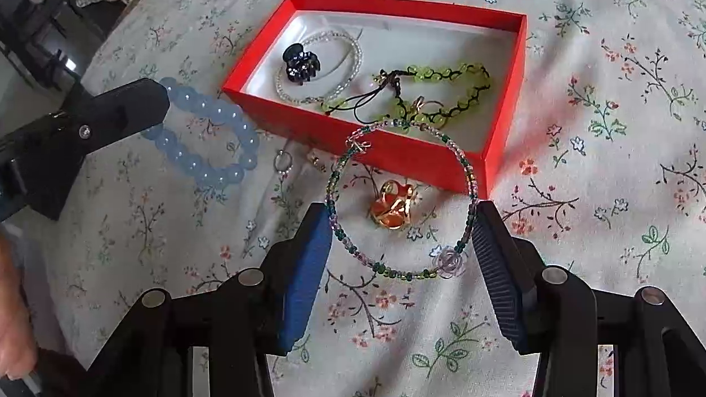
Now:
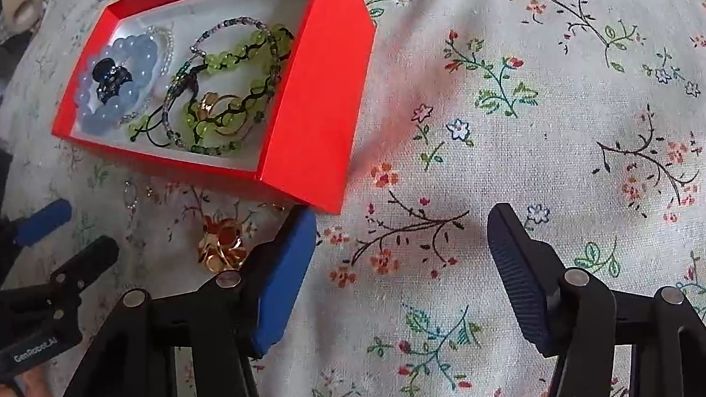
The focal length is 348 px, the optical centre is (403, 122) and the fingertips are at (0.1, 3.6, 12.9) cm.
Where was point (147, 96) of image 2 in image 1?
[340, 84]
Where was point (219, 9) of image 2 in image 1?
[412, 32]
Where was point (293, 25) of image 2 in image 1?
[485, 58]
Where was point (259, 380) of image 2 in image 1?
[405, 316]
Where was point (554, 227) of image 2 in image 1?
[631, 214]
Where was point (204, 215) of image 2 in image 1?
[375, 184]
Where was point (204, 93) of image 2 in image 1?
[415, 95]
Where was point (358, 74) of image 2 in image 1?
[515, 99]
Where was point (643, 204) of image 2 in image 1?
[686, 207]
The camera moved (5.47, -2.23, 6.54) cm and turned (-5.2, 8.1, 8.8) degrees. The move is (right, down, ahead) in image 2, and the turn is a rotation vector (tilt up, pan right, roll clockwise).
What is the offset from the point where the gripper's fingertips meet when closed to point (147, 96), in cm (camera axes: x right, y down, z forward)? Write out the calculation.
In image 1: (340, 84)
Lens distortion: too large to triangulate
Depth by eye ≈ 13.8 cm
Right of the camera ≈ -12.6 cm
Down from the camera ≈ -1.3 cm
From the fingertips = (right, down, depth) − fingertips = (-12.6, -1.3, 13.8) − (0.1, 3.6, 12.9) = (-12.7, -4.9, 0.9) cm
If I closed now, would that point be between the fingertips? no
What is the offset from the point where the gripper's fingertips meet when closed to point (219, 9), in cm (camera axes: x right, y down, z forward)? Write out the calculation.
In image 1: (412, 32)
Lens distortion: too large to triangulate
Depth by eye ≈ 14.3 cm
Right of the camera ≈ -8.7 cm
Down from the camera ≈ -5.4 cm
From the fingertips = (right, down, depth) − fingertips = (-8.7, -5.4, 14.3) − (0.1, 3.6, 12.9) = (-8.8, -9.0, 1.4) cm
If I closed now, would that point be between the fingertips? no
